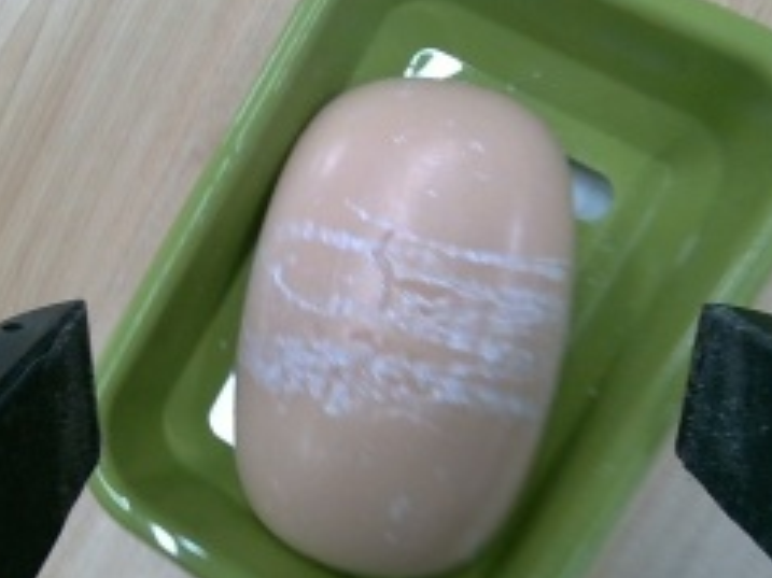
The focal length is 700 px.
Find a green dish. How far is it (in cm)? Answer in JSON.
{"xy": [763, 117], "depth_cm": 11.3}
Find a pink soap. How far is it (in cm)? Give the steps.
Position in the image: (408, 318)
Edges: (369, 573), (439, 80)
Apparent span = sqrt((439 - 369)**2 + (573 - 80)**2) = 498 px
Actual span ~ 8.7 cm
Distance from the camera = focal length * actual span / apparent span = 700 * 8.7 / 498 = 12.2 cm
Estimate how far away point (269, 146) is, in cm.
12.9
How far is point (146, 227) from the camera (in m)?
0.166
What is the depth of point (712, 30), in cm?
11.1
